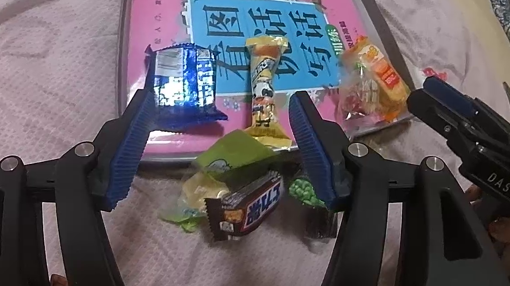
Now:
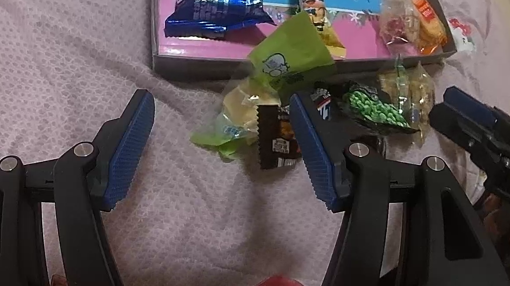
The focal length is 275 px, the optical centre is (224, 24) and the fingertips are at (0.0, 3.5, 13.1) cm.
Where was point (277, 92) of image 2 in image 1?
[224, 182]
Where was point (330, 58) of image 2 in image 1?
[273, 152]
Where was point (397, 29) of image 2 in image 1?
[354, 104]
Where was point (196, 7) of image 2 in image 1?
[156, 110]
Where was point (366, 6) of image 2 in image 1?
[326, 81]
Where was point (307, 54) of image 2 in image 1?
[248, 155]
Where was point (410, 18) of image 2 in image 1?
[367, 93]
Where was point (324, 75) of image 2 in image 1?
[274, 159]
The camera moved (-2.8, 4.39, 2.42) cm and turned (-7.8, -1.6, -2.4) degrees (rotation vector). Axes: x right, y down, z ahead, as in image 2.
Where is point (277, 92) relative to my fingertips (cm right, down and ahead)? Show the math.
Match in image 1: (224, 182)
Lens distortion: large, but it mostly cancels out here
With the camera's turn undone = (224, 182) rotated by (7.8, 1.6, 2.4) degrees = (226, 136)
Disparity in x = 226 - 277 = -51 px
Pixels from centre = 226 - 224 = 2 px
Depth = (focal length * move right - pixels from centre * move ahead) / disparity = (275 * (-2.8) - 2 * 2.42) / (-51) = (-770 - 4.84) / (-51) = -774.84 / (-51) = 15.2 cm
Right of the camera ≈ 3.0 cm
Down from the camera ≈ 3.9 cm
From the fingertips = (right, down, depth) - fingertips = (3.0, 3.9, 15.2) - (0.0, 3.5, 13.1) = (3.0, 0.4, 2.1) cm
Between the fingers? no
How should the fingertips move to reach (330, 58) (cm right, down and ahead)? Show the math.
Match in image 1: (273, 152)
Lens distortion: large, but it mostly cancels out here
With the camera's turn undone = (273, 152) rotated by (7.8, 1.6, 2.4) degrees = (274, 111)
Disparity in x = 274 - 330 = -56 px
Pixels from centre = 274 - 224 = 50 px
Depth = (focal length * move right - pixels from centre * move ahead) / disparity = (275 * (-2.8) - 50 * 2.42) / (-56) = (-770 - 121) / (-56) = -891 / (-56) = 15.9 cm
Right of the camera ≈ 6.5 cm
Down from the camera ≈ 2.1 cm
From the fingertips = (right, down, depth) - fingertips = (6.5, 2.1, 15.9) - (0.0, 3.5, 13.1) = (6.5, -1.4, 2.8) cm
Between the fingers? no
